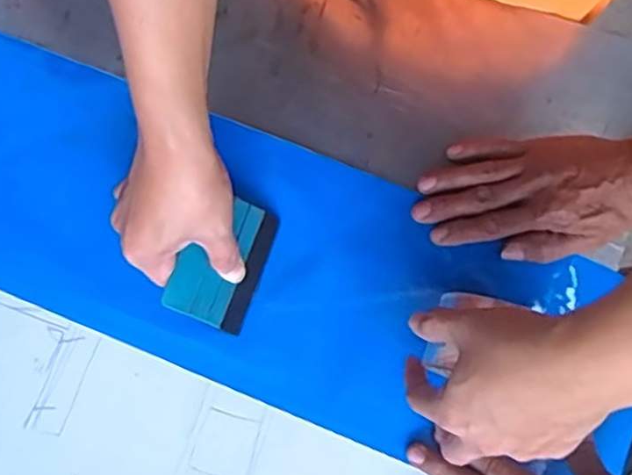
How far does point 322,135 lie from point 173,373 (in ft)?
0.744

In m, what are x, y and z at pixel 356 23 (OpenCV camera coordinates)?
(0.036, -0.188, 0.596)

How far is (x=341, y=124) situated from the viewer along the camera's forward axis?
57.4cm

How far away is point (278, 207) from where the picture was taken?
54.7cm

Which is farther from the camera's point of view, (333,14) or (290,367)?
(333,14)

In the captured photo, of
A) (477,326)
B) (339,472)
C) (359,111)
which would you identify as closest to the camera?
(477,326)

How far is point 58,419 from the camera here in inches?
20.15

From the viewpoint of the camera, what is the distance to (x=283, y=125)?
573mm

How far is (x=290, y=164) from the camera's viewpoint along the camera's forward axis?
55.2 cm

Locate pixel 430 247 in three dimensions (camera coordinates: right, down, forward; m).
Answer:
(0.091, 0.008, 0.547)

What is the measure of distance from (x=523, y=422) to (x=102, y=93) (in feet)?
1.302

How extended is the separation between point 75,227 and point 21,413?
5.80 inches

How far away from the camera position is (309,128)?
0.573 meters

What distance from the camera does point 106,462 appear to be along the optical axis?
0.505 m

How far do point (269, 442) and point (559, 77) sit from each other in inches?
15.22

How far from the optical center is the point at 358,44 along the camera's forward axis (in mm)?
591

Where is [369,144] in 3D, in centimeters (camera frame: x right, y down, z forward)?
(4.4, -7.8, 57.0)

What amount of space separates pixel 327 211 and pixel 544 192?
0.167 meters

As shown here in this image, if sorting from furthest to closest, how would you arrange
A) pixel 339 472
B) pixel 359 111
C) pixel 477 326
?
pixel 359 111 > pixel 339 472 > pixel 477 326

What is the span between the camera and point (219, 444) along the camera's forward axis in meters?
0.512

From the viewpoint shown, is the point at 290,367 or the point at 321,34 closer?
the point at 290,367

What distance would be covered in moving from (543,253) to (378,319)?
13.6cm

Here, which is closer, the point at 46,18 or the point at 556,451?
the point at 556,451
